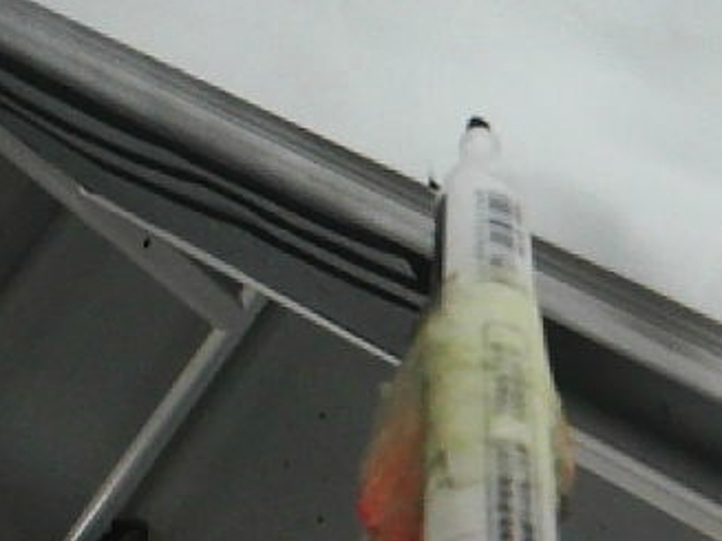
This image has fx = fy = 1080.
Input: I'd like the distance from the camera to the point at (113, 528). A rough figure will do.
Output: about 45 inches
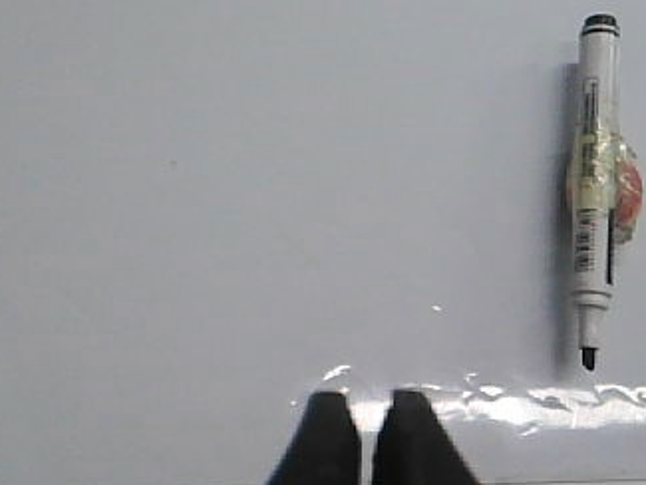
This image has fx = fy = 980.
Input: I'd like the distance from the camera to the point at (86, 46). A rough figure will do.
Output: about 15 inches
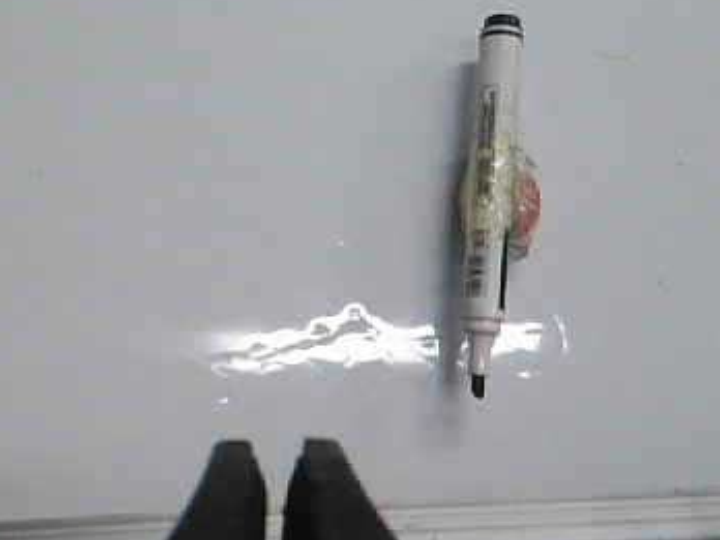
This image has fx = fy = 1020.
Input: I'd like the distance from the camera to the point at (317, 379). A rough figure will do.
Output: about 14 inches
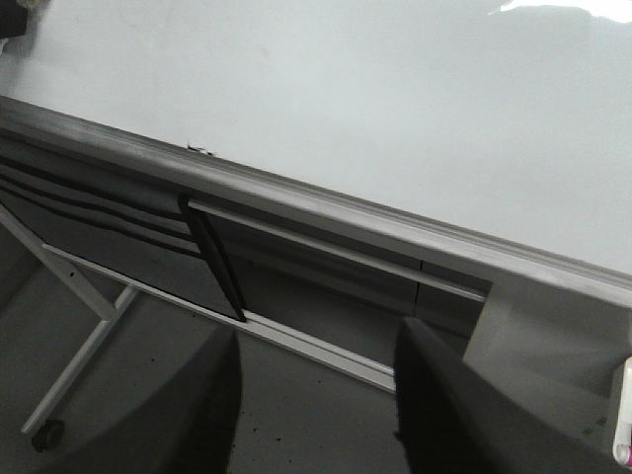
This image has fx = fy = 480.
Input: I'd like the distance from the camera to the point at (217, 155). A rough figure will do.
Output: about 14 inches
